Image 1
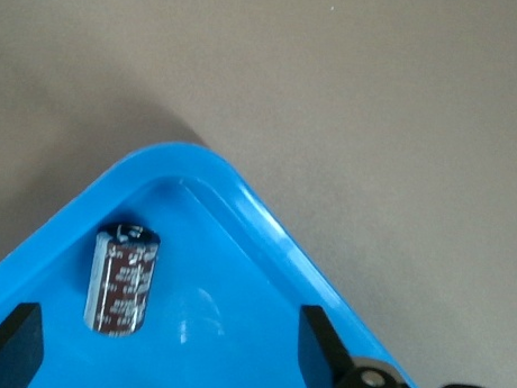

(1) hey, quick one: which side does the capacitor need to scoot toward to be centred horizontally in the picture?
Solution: right
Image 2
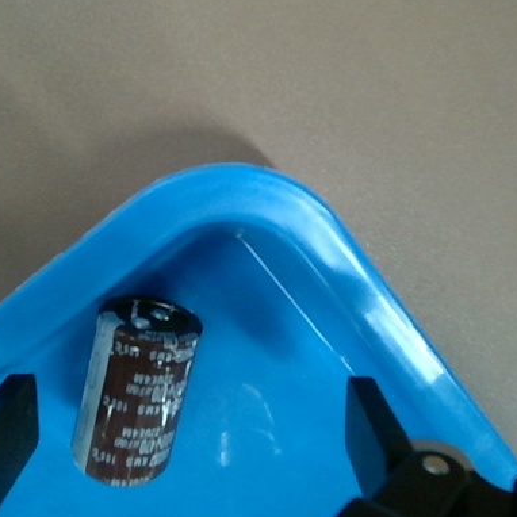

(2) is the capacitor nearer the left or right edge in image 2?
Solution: left
